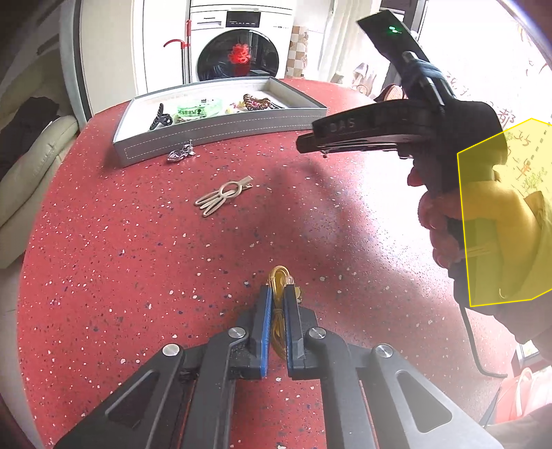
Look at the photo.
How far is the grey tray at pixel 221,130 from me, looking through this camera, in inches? 9.0 inches
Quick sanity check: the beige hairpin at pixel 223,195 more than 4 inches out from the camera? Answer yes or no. Yes
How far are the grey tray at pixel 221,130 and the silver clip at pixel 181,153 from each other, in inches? 2.2 inches
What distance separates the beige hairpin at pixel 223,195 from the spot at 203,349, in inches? 5.3 inches
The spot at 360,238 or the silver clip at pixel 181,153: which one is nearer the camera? The spot at 360,238
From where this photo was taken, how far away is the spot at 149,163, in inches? 8.1 inches
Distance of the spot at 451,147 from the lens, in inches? 2.9 inches
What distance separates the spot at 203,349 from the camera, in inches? 2.7 inches
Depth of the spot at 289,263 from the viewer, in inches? 6.1 inches
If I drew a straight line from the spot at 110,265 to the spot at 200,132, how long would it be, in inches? 6.9 inches
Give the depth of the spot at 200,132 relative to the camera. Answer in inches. 8.6 inches
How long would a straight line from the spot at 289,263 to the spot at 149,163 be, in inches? 7.8 inches
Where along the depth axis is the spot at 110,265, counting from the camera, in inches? 5.2 inches
